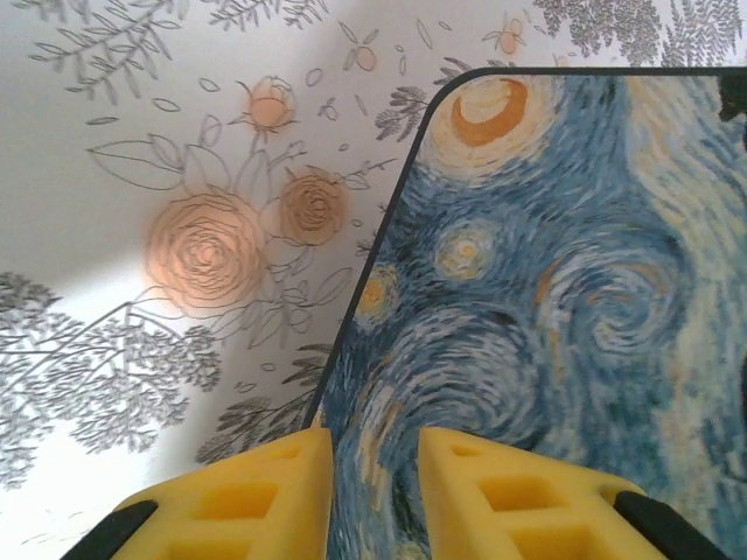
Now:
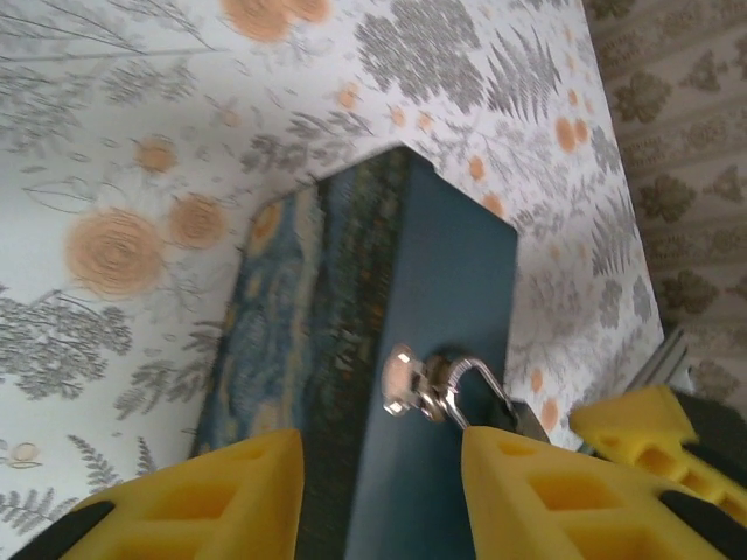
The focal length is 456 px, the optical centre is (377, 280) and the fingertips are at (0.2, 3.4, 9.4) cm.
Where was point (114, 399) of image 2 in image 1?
[195, 450]
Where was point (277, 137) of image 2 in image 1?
[422, 90]
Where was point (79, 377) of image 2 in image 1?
[152, 422]
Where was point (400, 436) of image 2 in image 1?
out of view
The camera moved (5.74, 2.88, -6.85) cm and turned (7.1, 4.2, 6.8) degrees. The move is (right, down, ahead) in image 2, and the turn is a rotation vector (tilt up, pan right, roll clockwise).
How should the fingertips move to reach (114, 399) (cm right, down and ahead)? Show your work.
Same point in image 1: (195, 450)
Lens distortion: small
With the camera's turn undone = (195, 450) rotated by (-7.1, -4.2, -6.8) degrees = (170, 550)
Parallax in y = 550 - 399 = 151 px
Pixels from centre = 550 - 280 = 270 px
Depth = (focal length * move down - pixels from centre * move ahead) / parallax = (456 * 2.88 - 270 * (-6.85)) / 151 = (1313.28 - (-1849.5)) / 151 = 3162.78 / 151 = 20.9 cm
Right of the camera ≈ -12.2 cm
Down from the camera ≈ 5.5 cm
Offset = (right, down, depth) - fingertips = (-12.2, 5.5, 20.9) - (0.2, 3.4, 9.4) = (-12.4, 2.1, 11.5) cm
Between the fingers? no
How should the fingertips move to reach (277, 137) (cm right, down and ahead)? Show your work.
Same point in image 1: (422, 90)
Lens distortion: small
With the camera's turn undone = (422, 90) rotated by (-7.1, -4.2, -6.8) degrees = (369, 152)
Parallax in x = 369 - 277 = 92 px
Pixels from centre = 369 - 377 = -8 px
Depth = (focal length * move right - pixels from centre * move ahead) / parallax = (456 * 5.74 - (-8) * (-6.85)) / 92 = (2617.44 - 54.8) / 92 = 2562.64 / 92 = 27.9 cm
Right of the camera = (x - centre x) * depth / focal length = (277 - 377) * 27.9 / 456 = -6.1 cm
Down from the camera = (y - centre y) * depth / focal length = (137 - 280) * 27.9 / 456 = -8.7 cm
Offset = (right, down, depth) - fingertips = (-6.1, -8.7, 27.9) - (0.2, 3.4, 9.4) = (-6.3, -12.1, 18.5) cm
Between the fingers? no
